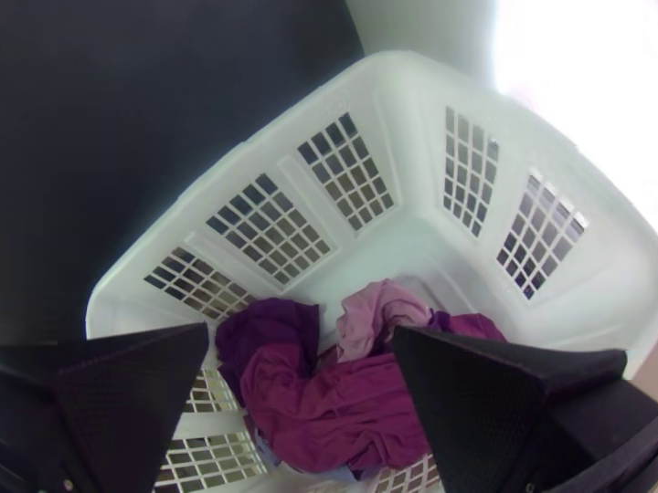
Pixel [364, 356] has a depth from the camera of 357 mm.
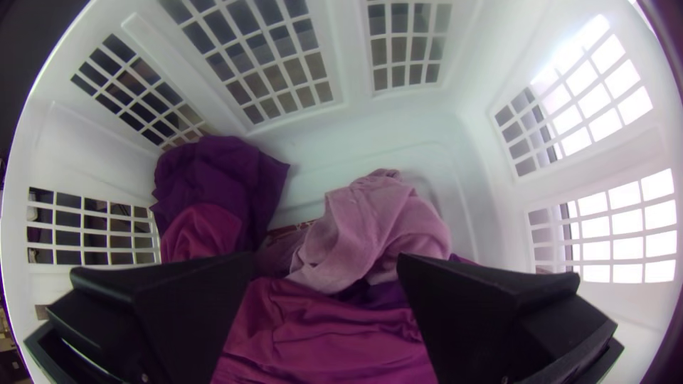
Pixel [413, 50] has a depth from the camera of 203 mm.
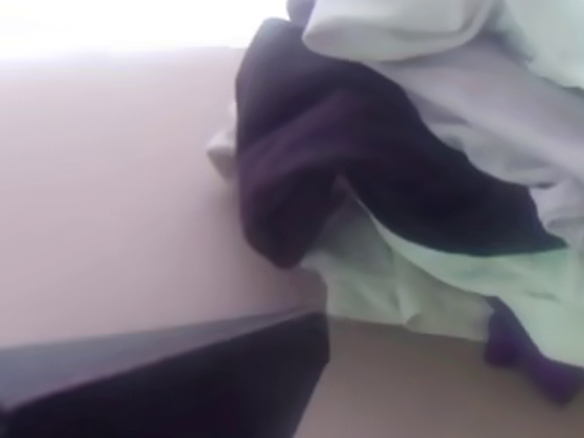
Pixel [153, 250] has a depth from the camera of 384 mm.
